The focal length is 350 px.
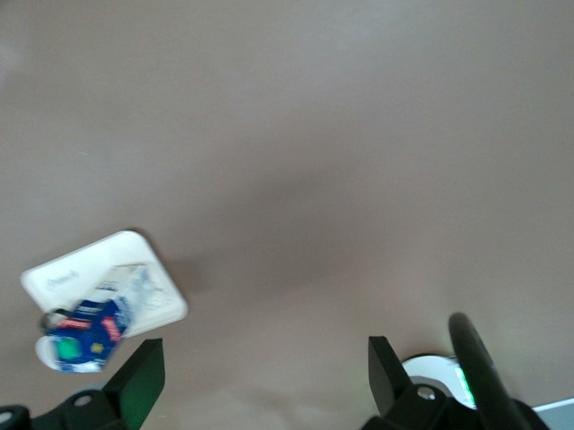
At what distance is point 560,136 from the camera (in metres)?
0.55

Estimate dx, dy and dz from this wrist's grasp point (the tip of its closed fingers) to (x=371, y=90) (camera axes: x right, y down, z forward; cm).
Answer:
(14.2, -26.1, 38.5)

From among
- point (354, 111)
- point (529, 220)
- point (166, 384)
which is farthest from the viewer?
point (166, 384)

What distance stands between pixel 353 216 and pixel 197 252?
0.31 meters

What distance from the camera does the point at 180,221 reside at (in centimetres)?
66.6

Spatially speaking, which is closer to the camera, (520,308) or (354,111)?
(354,111)

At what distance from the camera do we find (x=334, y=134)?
580 millimetres

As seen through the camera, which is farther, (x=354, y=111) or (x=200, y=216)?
(x=200, y=216)

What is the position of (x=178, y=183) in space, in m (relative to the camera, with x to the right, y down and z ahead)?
(-0.202, -0.061, 0.636)

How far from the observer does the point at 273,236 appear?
0.66 metres

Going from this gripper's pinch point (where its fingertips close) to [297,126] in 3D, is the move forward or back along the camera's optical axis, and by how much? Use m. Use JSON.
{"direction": "forward", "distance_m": 0.416}

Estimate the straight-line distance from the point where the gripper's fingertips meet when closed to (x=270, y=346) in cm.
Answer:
64.3

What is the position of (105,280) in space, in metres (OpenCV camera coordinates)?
(-0.350, 0.123, 0.658)

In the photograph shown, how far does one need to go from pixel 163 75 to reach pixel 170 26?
75 millimetres

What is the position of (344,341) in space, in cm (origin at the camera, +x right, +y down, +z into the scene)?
(12.0, 26.9, 74.3)

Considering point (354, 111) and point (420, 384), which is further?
point (354, 111)

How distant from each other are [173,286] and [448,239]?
55.0 centimetres

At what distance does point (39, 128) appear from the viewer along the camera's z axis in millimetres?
616

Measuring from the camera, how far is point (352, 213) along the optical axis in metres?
0.63

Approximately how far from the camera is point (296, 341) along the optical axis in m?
0.75

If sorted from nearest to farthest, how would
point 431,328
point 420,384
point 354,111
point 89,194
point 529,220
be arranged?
point 420,384 < point 354,111 < point 529,220 < point 89,194 < point 431,328

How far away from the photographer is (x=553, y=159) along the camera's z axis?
0.57 m

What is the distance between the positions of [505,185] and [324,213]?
31.3 centimetres

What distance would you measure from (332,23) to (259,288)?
0.49 metres

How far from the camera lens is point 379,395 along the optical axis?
0.13 meters

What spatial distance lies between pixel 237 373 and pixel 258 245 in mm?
343

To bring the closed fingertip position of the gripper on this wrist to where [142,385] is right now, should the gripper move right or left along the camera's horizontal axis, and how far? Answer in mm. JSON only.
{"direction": "left", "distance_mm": 43}
